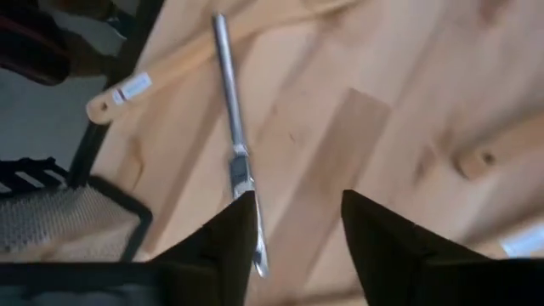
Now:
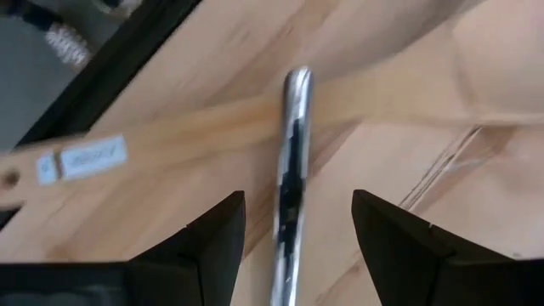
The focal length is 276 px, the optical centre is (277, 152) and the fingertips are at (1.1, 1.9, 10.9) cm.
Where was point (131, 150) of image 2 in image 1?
[152, 78]
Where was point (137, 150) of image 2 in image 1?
[155, 76]
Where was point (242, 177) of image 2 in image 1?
[207, 80]
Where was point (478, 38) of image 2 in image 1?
out of view
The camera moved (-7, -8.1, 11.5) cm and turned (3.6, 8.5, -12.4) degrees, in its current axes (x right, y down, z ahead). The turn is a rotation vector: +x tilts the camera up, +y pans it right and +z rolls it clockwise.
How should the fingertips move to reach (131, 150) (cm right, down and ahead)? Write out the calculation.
Same point in image 1: (152, 78)
Lens distortion: small
Corrected for the turn = (152, 78) rotated by (-3.6, -8.5, 12.4) degrees = (121, 60)
Parallax in y = 60 − 150 = -90 px
Pixels from centre = 60 − 152 = -92 px
Depth = (focal length × move down − pixels from centre × move ahead) / parallax = (276 × (-8.1) − (-92) × 11.5) / (-90) = (-2235.6 − (-1058)) / (-90) = -1177.6 / (-90) = 13.1 cm
Right of the camera = (x − centre x) × depth / focal length = (131 − 277) × 13.1 / 276 = -6.9 cm
Down from the camera = (y − centre y) × depth / focal length = (150 − 152) × 13.1 / 276 = -0.1 cm
From the fingertips = (right, down, depth) − fingertips = (-6.9, -0.1, 13.1) − (1.1, 1.9, 10.9) = (-8.0, -2.0, 2.2) cm
Between the fingers? no
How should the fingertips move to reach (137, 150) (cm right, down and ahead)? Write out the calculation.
Same point in image 1: (155, 76)
Lens distortion: small
Corrected for the turn = (155, 76) rotated by (-3.6, -8.5, 12.4) degrees = (125, 59)
Parallax in y = 59 − 150 = -91 px
Pixels from centre = 59 − 152 = -93 px
Depth = (focal length × move down − pixels from centre × move ahead) / parallax = (276 × (-8.1) − (-93) × 11.5) / (-91) = (-2235.6 − (-1069.5)) / (-91) = -1166.1 / (-91) = 12.8 cm
Right of the camera = (x − centre x) × depth / focal length = (137 − 277) × 12.8 / 276 = -6.5 cm
Down from the camera = (y − centre y) × depth / focal length = (150 − 152) × 12.8 / 276 = -0.1 cm
From the fingertips = (right, down, depth) − fingertips = (-6.5, -0.1, 12.8) − (1.1, 1.9, 10.9) = (-7.6, -2.0, 1.9) cm
Between the fingers? no
